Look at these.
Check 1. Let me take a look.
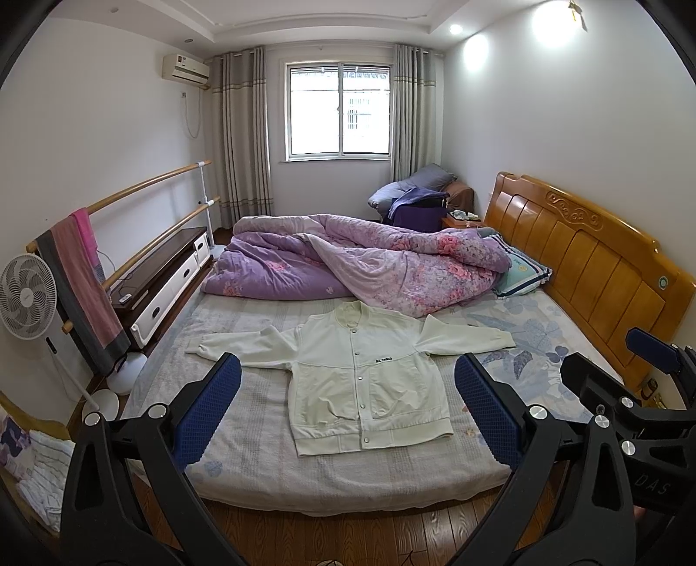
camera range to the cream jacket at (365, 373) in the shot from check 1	34.7 inches
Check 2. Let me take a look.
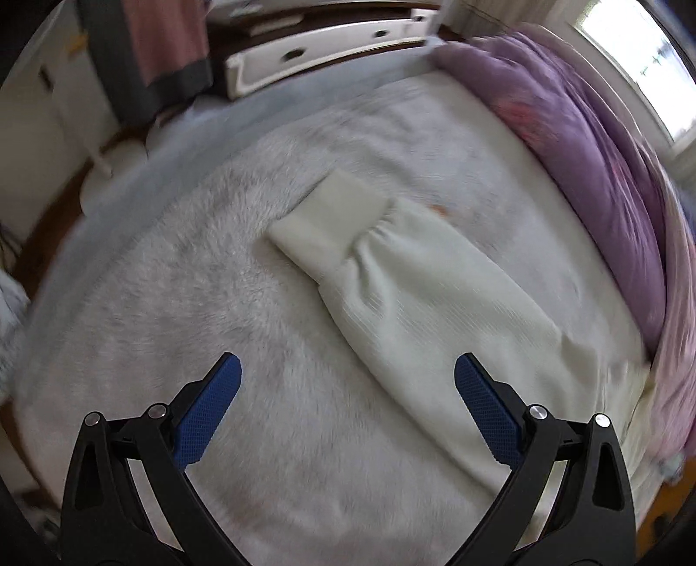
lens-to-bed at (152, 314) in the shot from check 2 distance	6.6 inches
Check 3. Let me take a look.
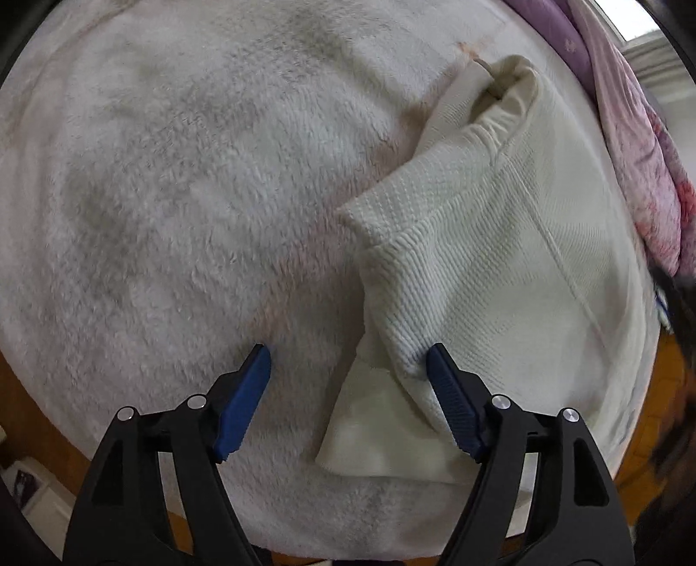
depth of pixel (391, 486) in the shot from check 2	6.6 inches
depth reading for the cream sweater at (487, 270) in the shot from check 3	4.6 inches
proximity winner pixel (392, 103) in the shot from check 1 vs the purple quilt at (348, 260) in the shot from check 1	the purple quilt at (348, 260) in the shot from check 1
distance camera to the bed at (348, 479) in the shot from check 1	22.0 inches
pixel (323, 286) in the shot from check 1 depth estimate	49.8 inches
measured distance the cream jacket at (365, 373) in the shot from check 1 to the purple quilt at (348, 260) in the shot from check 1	23.4 inches
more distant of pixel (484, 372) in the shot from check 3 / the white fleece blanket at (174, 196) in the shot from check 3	pixel (484, 372) in the shot from check 3
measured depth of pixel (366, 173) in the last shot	5.1 inches
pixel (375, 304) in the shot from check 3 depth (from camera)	3.8 inches
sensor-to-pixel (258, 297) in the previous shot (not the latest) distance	7.4 inches
